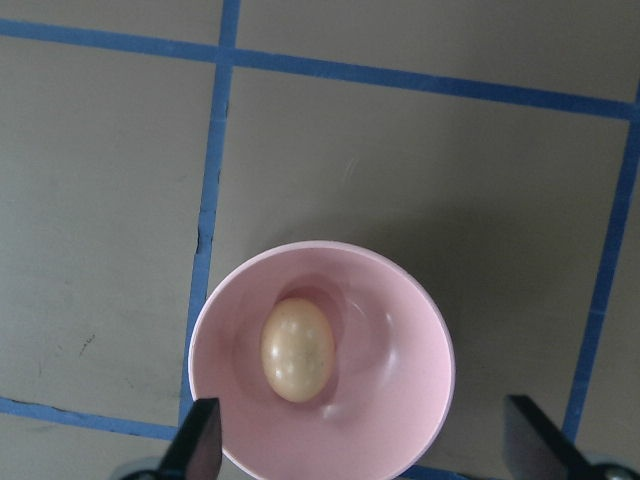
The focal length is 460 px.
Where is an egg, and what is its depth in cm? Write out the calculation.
Position in the image: (296, 342)
Edges: (298, 298), (298, 401)
Apparent size = 401 − 298 = 103 px
Physical size ≈ 5.7 cm
Depth = focal length × physical size ÷ apparent size = 460 × 5.7 ÷ 103 = 25.5 cm
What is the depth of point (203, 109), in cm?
27.5
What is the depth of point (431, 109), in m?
0.268
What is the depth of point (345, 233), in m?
0.280
